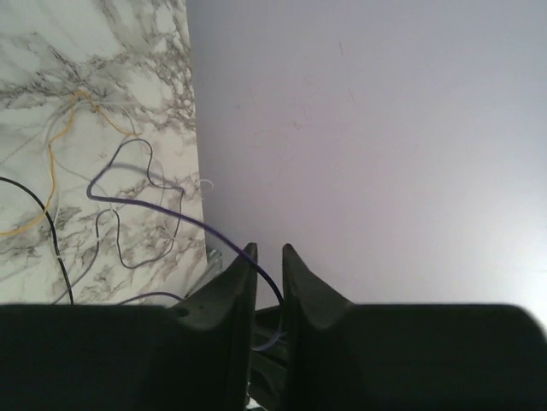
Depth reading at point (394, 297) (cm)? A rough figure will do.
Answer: Looking through the camera, point (394, 297) is about 72 cm away.
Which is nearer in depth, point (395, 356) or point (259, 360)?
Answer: Of point (395, 356) and point (259, 360), the lower depth value goes to point (395, 356).
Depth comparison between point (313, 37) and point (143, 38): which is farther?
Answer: Of point (313, 37) and point (143, 38), the more distant from the viewpoint is point (313, 37).
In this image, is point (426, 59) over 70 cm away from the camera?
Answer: no
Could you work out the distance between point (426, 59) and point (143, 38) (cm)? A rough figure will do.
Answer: Point (426, 59) and point (143, 38) sit about 46 cm from each other.
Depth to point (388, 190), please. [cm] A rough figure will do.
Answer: Relative to the camera, point (388, 190) sits at a depth of 66 cm.
